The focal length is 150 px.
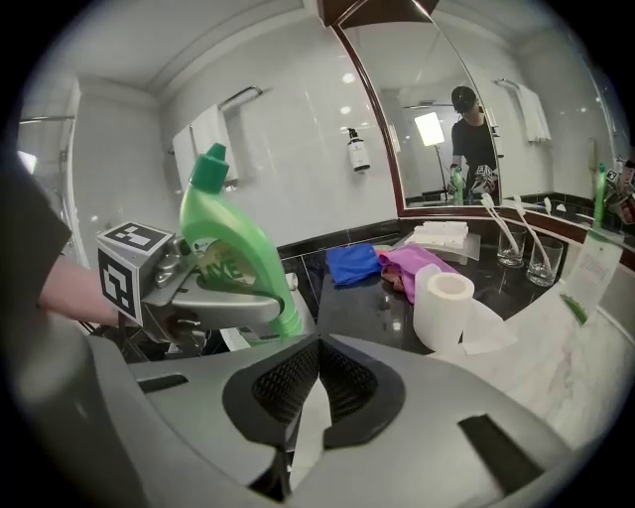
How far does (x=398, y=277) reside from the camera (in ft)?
1.106

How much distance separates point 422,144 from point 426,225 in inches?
13.22

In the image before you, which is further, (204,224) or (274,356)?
(204,224)

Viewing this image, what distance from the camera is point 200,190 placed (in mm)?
104

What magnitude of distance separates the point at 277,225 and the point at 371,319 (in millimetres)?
569

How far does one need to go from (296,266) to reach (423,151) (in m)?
0.765

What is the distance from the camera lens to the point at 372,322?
0.893 ft

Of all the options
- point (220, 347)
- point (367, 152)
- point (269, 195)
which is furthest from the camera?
point (220, 347)

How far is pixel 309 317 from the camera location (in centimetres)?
78.5

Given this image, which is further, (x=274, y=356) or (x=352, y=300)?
(x=352, y=300)

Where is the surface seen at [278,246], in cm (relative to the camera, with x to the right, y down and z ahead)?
(-20.6, -4.1, 71.4)

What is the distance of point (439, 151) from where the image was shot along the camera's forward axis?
16.90 inches

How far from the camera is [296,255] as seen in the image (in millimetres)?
720

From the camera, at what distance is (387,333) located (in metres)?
0.237

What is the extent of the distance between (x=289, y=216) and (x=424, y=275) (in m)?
0.587

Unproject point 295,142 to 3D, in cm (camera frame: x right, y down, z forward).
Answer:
(-10.8, -47.8, 54.3)

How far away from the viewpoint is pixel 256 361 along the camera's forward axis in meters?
0.060
